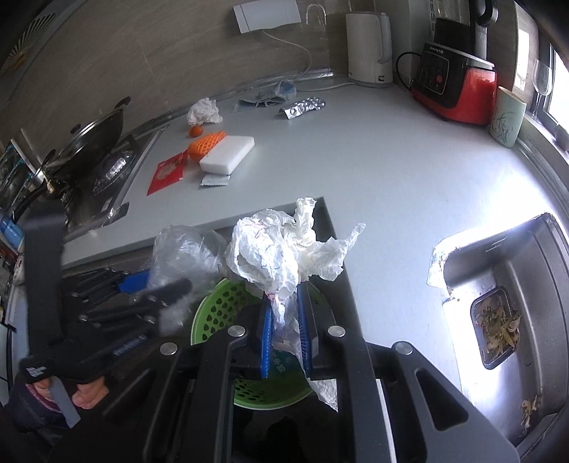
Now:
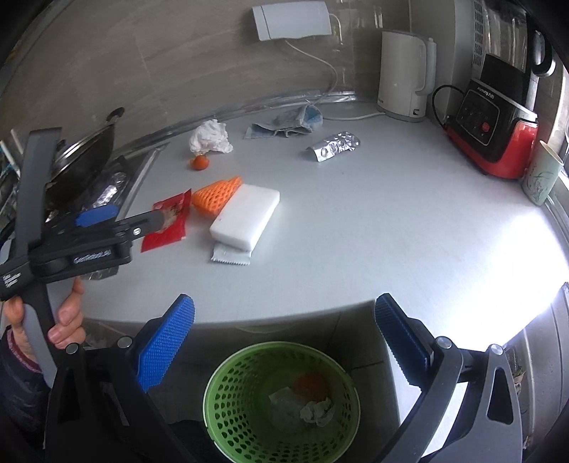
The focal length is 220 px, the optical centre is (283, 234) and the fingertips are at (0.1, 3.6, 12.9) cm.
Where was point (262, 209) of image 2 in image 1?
[239, 147]
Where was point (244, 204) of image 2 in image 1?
[226, 146]
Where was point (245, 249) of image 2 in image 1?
[225, 174]
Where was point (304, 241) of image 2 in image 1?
[271, 167]
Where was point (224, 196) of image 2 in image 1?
[212, 143]
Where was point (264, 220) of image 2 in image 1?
[241, 155]
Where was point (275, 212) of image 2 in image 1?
[251, 152]
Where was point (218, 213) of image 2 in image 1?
[206, 153]
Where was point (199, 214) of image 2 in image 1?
[194, 162]
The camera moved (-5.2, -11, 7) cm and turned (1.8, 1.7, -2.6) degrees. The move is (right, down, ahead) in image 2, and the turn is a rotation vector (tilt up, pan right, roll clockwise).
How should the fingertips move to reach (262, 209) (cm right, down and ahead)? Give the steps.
In image 1: (239, 147)
Lens distortion: too large to triangulate
Estimated depth ≈ 28.8 cm
Right of the camera = (x − centre x) × depth / focal length = (262 − 283) × 28.8 / 220 = -2.7 cm
Down from the camera = (y − centre y) × depth / focal length = (209 − 234) × 28.8 / 220 = -3.3 cm
Offset = (right, down, depth) − fingertips = (-2.7, -3.3, 28.8) − (0.1, 3.6, 12.9) = (-2.8, -6.9, 15.9) cm
Between the fingers? no
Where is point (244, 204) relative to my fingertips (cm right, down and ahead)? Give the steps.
In image 1: (226, 146)
Lens distortion: too large to triangulate
Estimated depth ≈ 29.4 cm
Right of the camera = (x − centre x) × depth / focal length = (244 − 283) × 29.4 / 220 = -5.2 cm
Down from the camera = (y − centre y) × depth / focal length = (204 − 234) × 29.4 / 220 = -4.0 cm
Offset = (right, down, depth) − fingertips = (-5.2, -4.0, 29.4) − (0.1, 3.6, 12.9) = (-5.3, -7.6, 16.5) cm
Between the fingers? no
